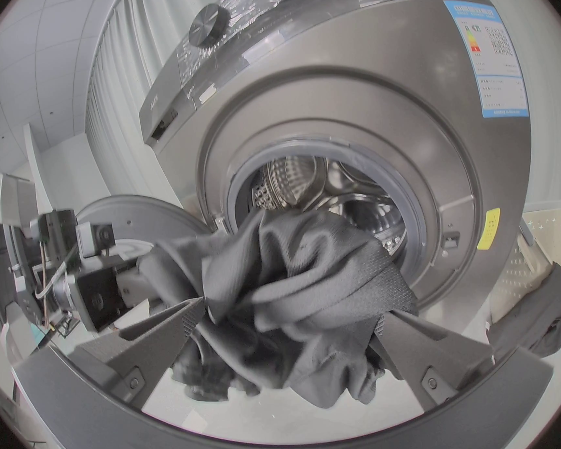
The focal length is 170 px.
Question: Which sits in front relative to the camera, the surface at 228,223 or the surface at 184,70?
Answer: The surface at 184,70 is closer.

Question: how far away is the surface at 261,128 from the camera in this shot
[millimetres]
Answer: About 187 millimeters from the camera.

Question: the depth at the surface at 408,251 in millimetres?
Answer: Somewhere near 184 millimeters.

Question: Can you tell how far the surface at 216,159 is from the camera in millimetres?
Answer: The depth is 246 millimeters.

